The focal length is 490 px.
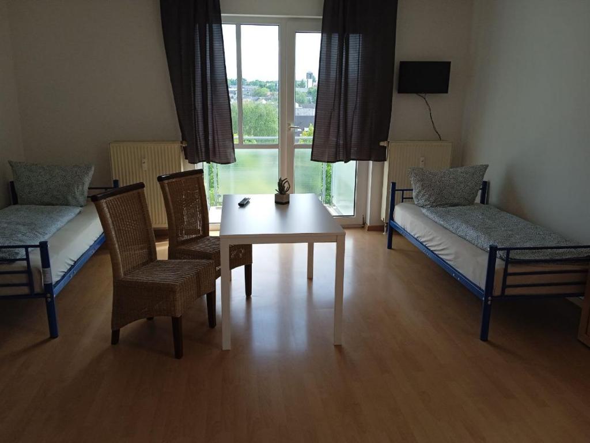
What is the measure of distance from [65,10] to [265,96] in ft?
6.53

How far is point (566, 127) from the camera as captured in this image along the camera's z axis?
362cm

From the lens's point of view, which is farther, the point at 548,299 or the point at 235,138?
the point at 235,138

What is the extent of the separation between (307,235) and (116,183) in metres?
2.51

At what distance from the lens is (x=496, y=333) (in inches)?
121

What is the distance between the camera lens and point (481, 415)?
228 cm

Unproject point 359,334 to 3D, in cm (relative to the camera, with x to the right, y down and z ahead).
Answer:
(40, 70, 304)

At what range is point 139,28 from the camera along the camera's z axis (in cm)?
462

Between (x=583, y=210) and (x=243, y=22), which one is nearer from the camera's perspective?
(x=583, y=210)

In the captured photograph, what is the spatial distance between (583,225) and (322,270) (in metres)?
1.97

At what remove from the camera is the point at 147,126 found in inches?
191

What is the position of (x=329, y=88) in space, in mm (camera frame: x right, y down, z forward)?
(346, -1317, 4832)

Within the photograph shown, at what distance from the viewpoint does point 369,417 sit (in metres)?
2.25

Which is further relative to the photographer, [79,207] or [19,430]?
[79,207]

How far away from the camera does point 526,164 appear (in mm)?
4078

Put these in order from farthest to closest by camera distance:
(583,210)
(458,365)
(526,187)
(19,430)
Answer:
(526,187) → (583,210) → (458,365) → (19,430)

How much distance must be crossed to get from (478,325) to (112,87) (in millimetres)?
3889

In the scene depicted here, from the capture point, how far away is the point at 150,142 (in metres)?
4.77

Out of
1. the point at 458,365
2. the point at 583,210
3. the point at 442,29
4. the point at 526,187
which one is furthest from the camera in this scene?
the point at 442,29

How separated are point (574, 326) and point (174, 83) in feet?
12.7

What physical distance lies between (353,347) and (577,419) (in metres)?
1.16

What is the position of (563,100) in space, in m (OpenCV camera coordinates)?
(2.01, -0.91, 3.64)

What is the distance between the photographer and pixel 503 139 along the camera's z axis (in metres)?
4.41
